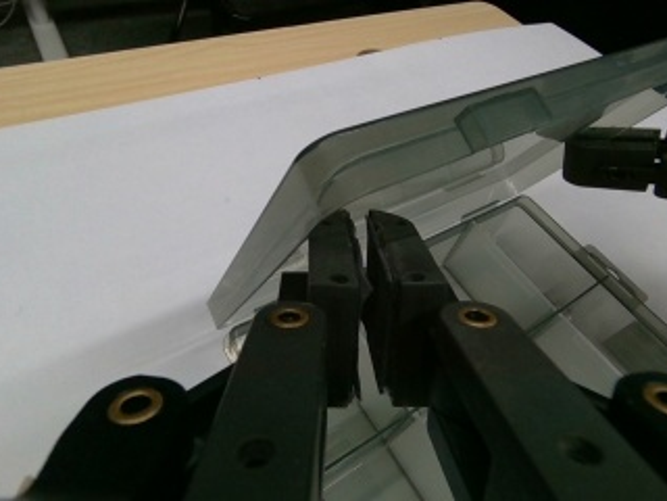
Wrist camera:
From where this photo was taken, how far away is the spot at (326, 55)?
Options: 443 mm | 144 mm | 209 mm | 304 mm
Answer: 443 mm
distance camera the spot at (351, 82)
Options: 651 mm | 382 mm
Answer: 382 mm
please estimate depth for the spot at (334, 355)
Options: 79 mm | 115 mm
Answer: 79 mm
Relative to the spot at (11, 378), how far back does the spot at (282, 92) sit?
Options: 243 mm | 161 mm
Answer: 161 mm
Which object, the spot at (342, 86) or the spot at (497, 347), has more distance to the camera?
Options: the spot at (497, 347) | the spot at (342, 86)
Answer: the spot at (342, 86)
How far does the spot at (334, 355) sit from the spot at (11, 378)?
Options: 187 mm | 325 mm
Answer: 187 mm
Based on this photo, what's the distance between the spot at (342, 86) and the spot at (497, 347)?
Options: 347 mm | 527 mm
Answer: 347 mm
